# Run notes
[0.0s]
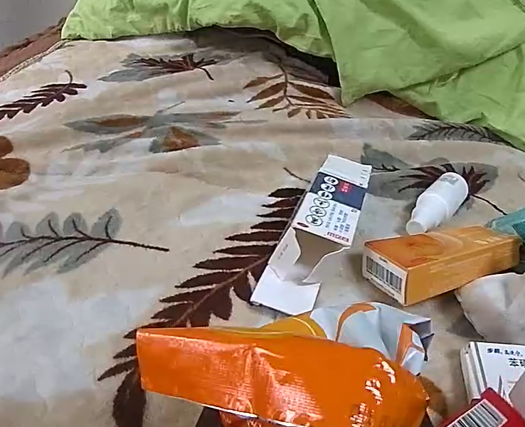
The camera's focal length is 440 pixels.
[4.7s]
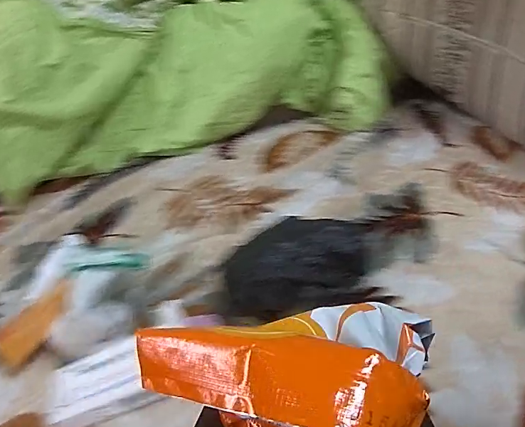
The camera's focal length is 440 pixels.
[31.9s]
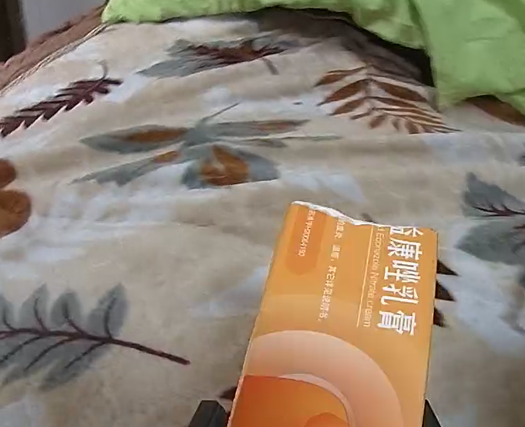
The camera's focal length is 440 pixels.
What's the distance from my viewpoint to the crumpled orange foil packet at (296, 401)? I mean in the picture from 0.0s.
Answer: Approximately 7.9 centimetres
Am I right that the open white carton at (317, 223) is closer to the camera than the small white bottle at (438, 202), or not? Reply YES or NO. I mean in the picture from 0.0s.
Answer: YES
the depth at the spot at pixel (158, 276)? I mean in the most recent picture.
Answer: Approximately 21.1 centimetres
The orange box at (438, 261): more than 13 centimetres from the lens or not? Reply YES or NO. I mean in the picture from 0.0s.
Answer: YES
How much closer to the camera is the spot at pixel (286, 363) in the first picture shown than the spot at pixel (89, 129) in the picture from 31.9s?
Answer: 25.0 centimetres
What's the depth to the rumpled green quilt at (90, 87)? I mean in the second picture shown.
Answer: Approximately 61.7 centimetres
